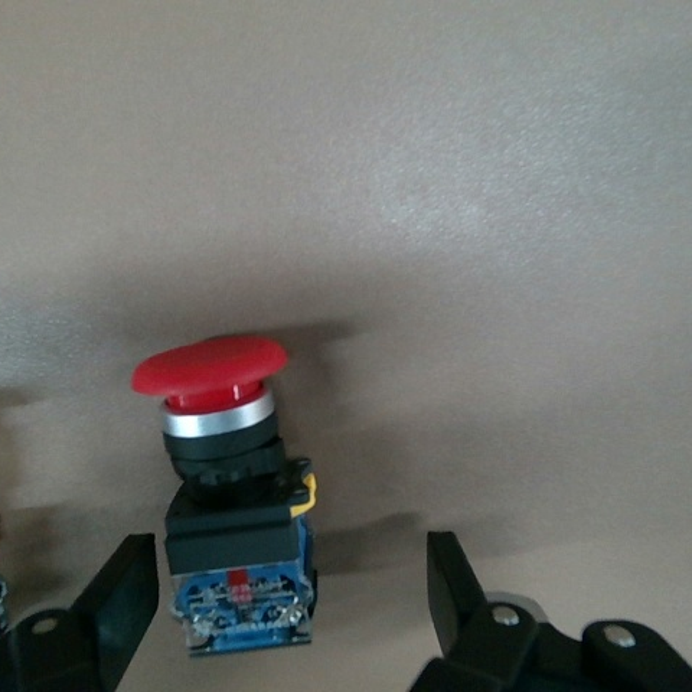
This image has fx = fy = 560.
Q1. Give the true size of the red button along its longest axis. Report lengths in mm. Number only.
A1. 37

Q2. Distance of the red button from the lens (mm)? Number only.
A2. 135

